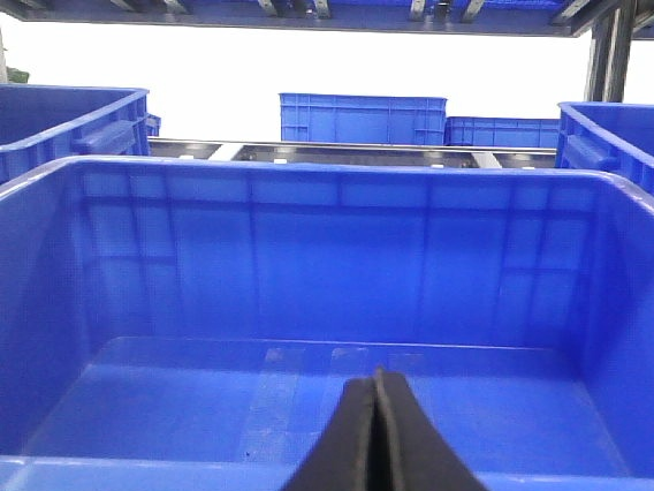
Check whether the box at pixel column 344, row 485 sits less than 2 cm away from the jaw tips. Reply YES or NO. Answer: NO
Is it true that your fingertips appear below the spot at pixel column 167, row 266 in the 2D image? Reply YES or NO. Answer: YES
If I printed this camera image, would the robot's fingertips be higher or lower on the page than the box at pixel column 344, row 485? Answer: higher
